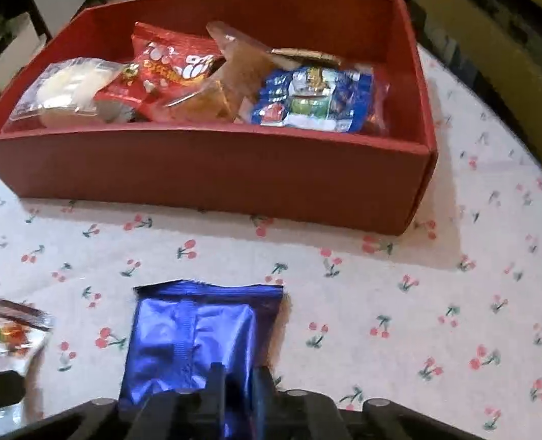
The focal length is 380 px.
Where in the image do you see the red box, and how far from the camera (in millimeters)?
(212, 167), 193 millimeters

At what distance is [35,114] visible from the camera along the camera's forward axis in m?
0.21

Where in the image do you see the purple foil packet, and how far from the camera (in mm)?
(197, 335), 146 mm

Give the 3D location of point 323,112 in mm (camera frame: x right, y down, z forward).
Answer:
(30, -63, 212)

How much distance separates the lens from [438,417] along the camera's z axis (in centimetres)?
15.4

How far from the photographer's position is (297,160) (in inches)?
7.00

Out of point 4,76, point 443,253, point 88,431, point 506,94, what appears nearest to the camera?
point 88,431

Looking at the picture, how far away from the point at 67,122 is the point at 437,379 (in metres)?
0.26

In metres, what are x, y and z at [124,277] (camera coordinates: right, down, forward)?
(-0.085, 0.032, 0.207)

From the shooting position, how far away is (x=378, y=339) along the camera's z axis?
0.588ft

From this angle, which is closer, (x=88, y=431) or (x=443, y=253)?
(x=88, y=431)

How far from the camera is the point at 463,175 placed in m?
0.24

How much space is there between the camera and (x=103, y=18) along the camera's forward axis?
30.5 centimetres

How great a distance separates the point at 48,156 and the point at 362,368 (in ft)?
0.71

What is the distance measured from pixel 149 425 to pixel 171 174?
0.15 m

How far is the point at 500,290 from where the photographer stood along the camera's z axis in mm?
190

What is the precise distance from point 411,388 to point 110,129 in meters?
0.20

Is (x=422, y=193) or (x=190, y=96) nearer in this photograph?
(x=422, y=193)

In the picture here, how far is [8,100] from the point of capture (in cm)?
22.9
